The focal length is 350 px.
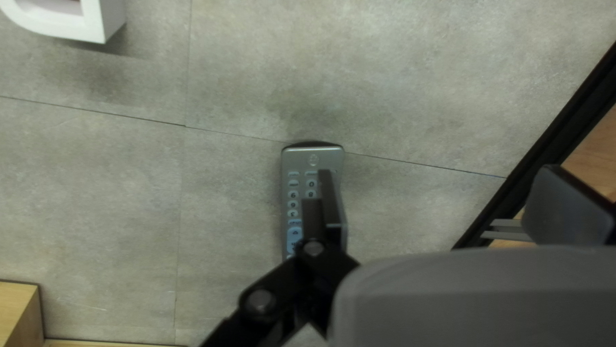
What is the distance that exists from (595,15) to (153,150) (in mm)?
339

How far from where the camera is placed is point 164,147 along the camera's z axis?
0.277 m

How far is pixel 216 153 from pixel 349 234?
0.166 metres

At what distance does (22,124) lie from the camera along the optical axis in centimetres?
25.3

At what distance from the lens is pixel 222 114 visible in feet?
0.864

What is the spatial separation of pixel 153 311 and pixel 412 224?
0.333 meters

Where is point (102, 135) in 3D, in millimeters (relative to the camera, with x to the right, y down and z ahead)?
(-157, -29, 265)

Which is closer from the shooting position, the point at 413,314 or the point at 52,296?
the point at 413,314

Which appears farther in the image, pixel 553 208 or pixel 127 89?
pixel 127 89

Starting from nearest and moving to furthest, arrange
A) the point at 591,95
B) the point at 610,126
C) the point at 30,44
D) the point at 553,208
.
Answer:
the point at 553,208, the point at 30,44, the point at 591,95, the point at 610,126

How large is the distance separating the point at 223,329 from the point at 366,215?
0.275 meters

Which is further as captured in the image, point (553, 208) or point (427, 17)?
point (427, 17)

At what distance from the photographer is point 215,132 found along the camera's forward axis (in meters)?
0.273

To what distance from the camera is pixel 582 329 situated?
0.065 m

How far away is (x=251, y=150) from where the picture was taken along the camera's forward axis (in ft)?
0.943

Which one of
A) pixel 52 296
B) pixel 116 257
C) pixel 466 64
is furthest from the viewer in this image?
pixel 52 296

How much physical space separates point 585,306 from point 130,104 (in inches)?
10.61

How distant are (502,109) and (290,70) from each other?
0.178 meters

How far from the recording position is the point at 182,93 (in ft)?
0.819

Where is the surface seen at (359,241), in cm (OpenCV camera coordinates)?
(5.5, 7.4, 37.8)

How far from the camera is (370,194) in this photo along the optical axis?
335 mm

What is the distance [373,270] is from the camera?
0.079 metres

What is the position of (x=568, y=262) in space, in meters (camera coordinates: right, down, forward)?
(0.059, 0.020, 0.079)
